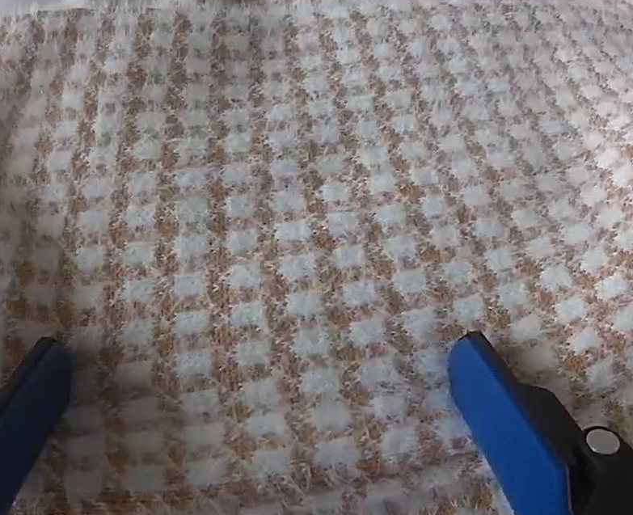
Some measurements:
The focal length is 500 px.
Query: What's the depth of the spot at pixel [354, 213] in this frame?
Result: 132 millimetres
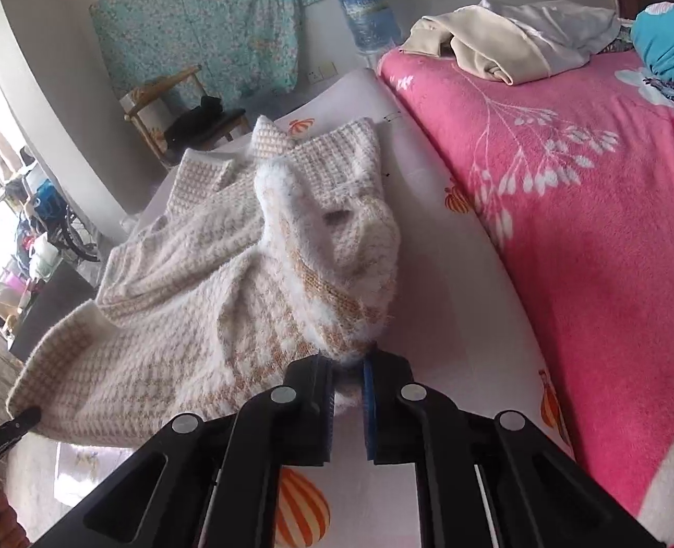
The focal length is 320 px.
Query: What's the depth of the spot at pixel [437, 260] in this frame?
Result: 234 millimetres
